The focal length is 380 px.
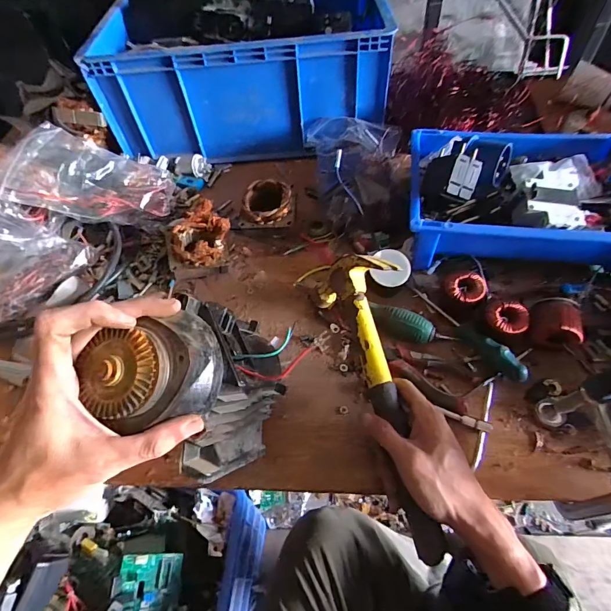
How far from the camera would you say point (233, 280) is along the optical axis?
1.840 feet

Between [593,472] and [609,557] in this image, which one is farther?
[609,557]

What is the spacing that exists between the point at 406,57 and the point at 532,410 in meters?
0.62

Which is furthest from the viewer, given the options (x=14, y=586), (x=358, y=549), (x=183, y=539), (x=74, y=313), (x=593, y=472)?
(x=183, y=539)

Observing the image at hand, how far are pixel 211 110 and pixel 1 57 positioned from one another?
108.6 centimetres

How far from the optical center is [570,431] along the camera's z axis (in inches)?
15.76

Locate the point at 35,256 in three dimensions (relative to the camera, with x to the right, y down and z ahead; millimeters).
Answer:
(-384, -70, 542)

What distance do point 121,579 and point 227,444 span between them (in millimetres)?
428

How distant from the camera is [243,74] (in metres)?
0.59

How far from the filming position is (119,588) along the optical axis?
54.8 centimetres

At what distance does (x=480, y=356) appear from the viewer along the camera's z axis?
1.454 ft

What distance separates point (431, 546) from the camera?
0.34 meters

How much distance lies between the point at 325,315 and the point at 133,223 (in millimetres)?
336

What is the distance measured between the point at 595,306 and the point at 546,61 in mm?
1065

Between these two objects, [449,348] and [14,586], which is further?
[449,348]

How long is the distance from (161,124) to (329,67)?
0.30 metres

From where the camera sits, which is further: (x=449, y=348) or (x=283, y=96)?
(x=283, y=96)

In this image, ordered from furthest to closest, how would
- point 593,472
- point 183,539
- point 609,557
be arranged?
1. point 609,557
2. point 183,539
3. point 593,472

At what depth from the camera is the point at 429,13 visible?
82.8cm

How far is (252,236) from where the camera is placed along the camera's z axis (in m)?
0.59

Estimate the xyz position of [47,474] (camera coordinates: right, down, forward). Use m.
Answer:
(-0.158, 0.103, 0.233)

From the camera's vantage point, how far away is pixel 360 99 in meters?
0.62

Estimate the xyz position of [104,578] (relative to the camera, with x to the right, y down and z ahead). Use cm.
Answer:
(-31.4, 42.6, 59.5)
